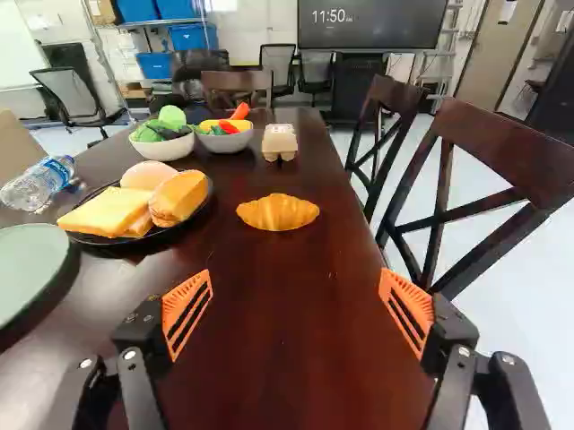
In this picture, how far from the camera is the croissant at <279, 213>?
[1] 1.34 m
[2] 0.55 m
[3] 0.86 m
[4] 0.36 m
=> 4
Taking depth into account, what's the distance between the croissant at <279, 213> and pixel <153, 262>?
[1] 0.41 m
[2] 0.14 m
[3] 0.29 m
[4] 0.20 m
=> 4
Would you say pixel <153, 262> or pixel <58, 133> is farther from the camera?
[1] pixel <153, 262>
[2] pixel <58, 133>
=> 2
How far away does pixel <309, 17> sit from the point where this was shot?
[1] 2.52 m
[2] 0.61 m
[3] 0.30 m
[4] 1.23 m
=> 1
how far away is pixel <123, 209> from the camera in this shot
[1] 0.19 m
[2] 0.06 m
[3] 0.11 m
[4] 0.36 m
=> 4
